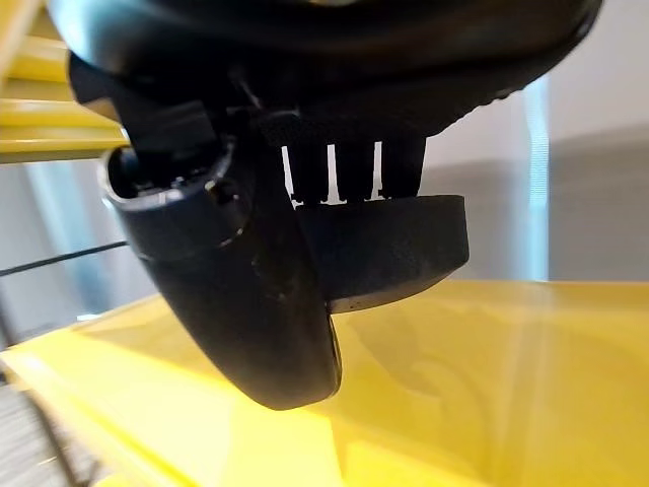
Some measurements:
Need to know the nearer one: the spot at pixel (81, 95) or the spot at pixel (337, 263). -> the spot at pixel (81, 95)
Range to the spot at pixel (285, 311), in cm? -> 6.3 cm
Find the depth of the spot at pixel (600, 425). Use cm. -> 16.3 cm
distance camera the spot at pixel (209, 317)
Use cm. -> 6.0 cm
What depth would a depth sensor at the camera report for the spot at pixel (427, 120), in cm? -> 6.5 cm
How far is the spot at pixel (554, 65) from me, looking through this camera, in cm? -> 5.3 cm
